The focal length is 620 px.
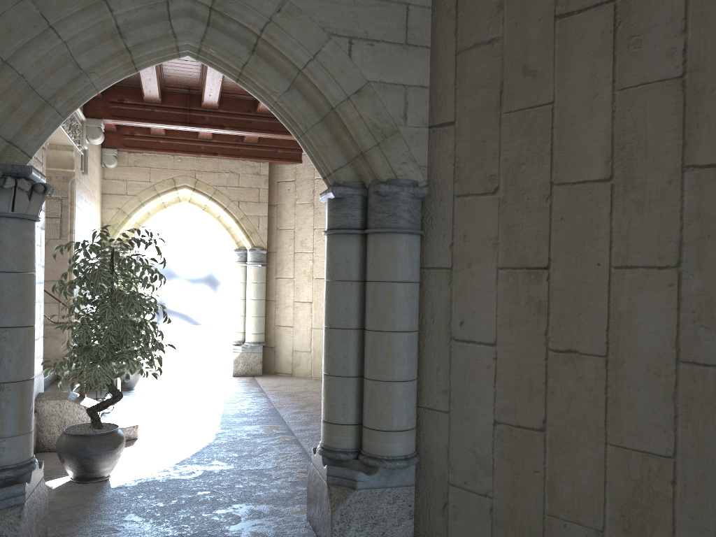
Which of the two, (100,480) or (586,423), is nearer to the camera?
(586,423)

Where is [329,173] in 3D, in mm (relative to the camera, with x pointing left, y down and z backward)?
(137, -603, -3005)

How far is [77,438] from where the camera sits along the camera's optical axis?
378cm

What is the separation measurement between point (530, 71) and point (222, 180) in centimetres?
629

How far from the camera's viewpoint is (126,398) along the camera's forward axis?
6081mm

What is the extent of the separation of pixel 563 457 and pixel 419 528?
0.90m

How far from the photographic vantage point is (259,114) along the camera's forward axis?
22.5 ft

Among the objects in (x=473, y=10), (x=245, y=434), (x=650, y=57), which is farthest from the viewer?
(x=245, y=434)

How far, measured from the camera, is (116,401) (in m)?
3.98

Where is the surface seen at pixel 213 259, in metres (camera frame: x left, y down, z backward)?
(2.37, -0.62, -10.15)

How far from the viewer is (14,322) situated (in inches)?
103

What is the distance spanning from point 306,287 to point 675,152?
653 centimetres

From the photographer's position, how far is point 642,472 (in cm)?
228

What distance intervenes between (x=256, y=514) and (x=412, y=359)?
1.30 meters

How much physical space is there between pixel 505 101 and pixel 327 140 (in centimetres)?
84

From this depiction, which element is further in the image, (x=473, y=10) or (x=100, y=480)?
(x=100, y=480)

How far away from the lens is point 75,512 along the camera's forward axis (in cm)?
337

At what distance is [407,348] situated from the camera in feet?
9.52

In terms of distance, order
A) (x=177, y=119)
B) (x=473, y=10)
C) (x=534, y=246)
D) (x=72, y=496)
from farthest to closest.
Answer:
1. (x=177, y=119)
2. (x=72, y=496)
3. (x=473, y=10)
4. (x=534, y=246)

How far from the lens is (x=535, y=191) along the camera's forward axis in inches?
102

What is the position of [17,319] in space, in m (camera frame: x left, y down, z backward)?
(1.44, 0.09, -2.62)

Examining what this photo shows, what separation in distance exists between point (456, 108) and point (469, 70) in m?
0.18

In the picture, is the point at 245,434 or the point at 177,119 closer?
the point at 245,434
